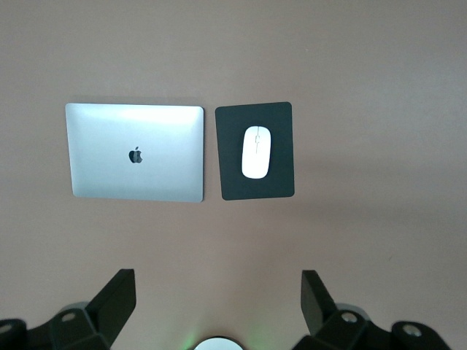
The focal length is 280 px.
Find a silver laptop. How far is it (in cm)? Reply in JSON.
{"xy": [133, 151], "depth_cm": 62.7}
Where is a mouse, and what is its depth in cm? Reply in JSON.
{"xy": [257, 140], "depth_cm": 60.1}
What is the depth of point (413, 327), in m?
0.096
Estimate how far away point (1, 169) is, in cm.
65.7
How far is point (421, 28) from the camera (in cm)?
56.1
